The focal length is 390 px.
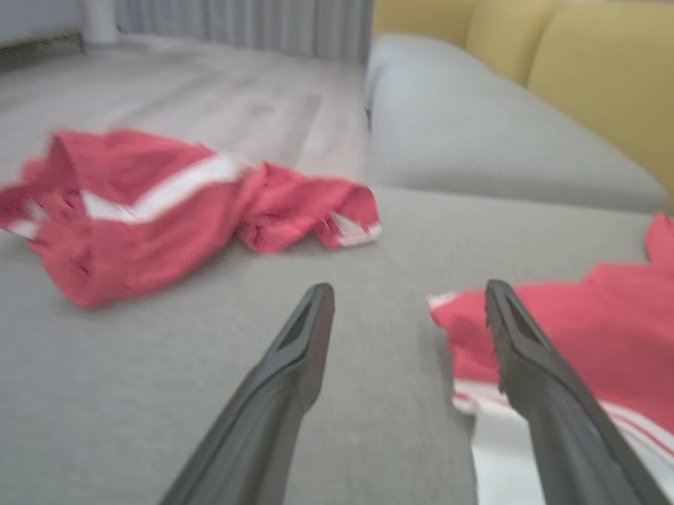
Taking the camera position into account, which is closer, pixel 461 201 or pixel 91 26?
pixel 461 201

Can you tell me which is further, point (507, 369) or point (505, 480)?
point (505, 480)

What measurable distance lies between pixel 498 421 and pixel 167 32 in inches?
165.70

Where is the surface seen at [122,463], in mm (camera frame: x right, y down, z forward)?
(-98, 97, 192)

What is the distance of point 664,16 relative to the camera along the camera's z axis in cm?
80.5

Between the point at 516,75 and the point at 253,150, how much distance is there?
1139 millimetres

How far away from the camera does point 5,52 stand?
2492 millimetres

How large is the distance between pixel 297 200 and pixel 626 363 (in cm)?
26.4

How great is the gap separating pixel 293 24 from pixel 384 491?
3.89 m

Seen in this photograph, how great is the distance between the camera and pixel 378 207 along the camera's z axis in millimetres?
404

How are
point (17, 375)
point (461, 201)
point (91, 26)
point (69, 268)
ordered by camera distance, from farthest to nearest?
1. point (91, 26)
2. point (461, 201)
3. point (69, 268)
4. point (17, 375)

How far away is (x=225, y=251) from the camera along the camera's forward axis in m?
0.32

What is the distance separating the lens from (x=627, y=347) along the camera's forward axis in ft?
0.64

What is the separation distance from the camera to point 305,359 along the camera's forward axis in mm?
81

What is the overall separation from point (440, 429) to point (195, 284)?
0.19m

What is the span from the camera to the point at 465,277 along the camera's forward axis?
302 millimetres

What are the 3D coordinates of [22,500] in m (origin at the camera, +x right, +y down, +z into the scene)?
(-0.134, 0.107, 0.181)

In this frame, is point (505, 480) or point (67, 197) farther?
point (67, 197)

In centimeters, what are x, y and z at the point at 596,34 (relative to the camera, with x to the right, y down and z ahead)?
(76.6, -65.6, 104.1)

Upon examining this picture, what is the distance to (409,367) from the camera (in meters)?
0.23

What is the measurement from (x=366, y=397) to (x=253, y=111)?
1.95 meters

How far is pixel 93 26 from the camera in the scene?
284.5 centimetres

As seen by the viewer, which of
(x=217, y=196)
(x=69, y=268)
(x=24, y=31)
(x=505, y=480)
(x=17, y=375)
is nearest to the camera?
(x=505, y=480)
